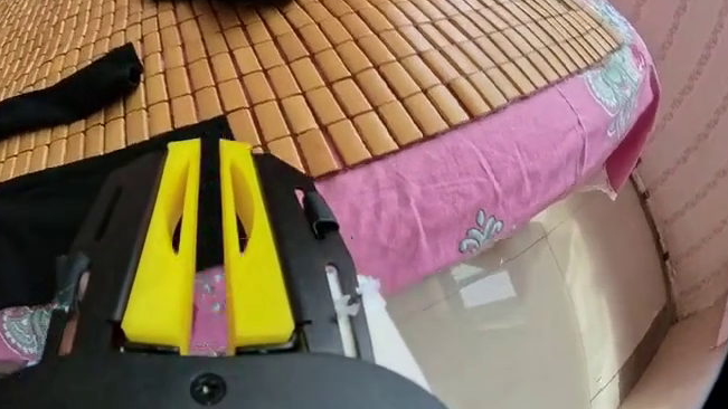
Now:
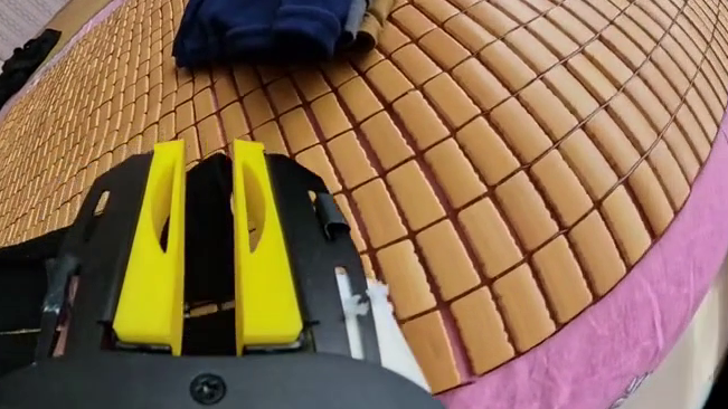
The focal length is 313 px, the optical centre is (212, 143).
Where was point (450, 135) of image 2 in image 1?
[330, 47]
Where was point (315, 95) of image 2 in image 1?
[250, 21]
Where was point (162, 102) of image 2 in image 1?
[128, 17]
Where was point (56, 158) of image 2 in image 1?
[12, 59]
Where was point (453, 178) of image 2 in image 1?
[329, 66]
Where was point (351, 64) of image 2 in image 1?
[277, 7]
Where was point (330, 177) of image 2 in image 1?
[253, 61]
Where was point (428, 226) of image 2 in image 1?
[311, 87]
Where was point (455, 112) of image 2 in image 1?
[335, 36]
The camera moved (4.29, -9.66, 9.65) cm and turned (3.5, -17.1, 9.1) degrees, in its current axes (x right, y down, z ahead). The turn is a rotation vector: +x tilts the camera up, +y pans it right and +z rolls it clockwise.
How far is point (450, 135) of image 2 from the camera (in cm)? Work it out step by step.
Same point in image 1: (330, 47)
Lens distortion: too large to triangulate
Depth by eye: about 15.0 cm
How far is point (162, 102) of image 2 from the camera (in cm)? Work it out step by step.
Same point in image 1: (128, 17)
Lens distortion: too large to triangulate
Depth by eye: about 36.1 cm
